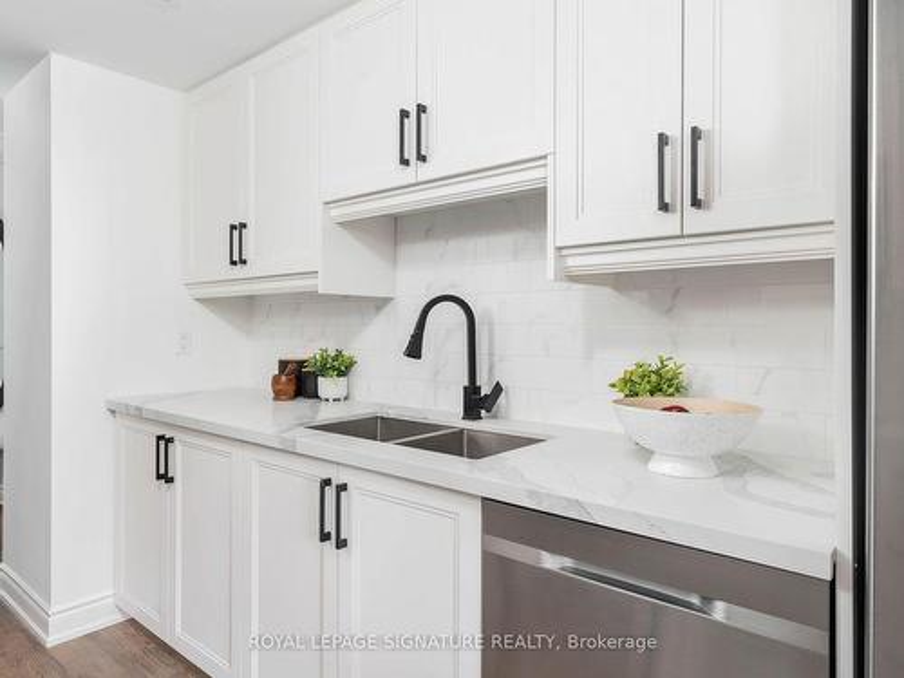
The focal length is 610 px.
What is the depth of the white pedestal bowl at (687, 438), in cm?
118.9
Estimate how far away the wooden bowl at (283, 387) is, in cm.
248.2
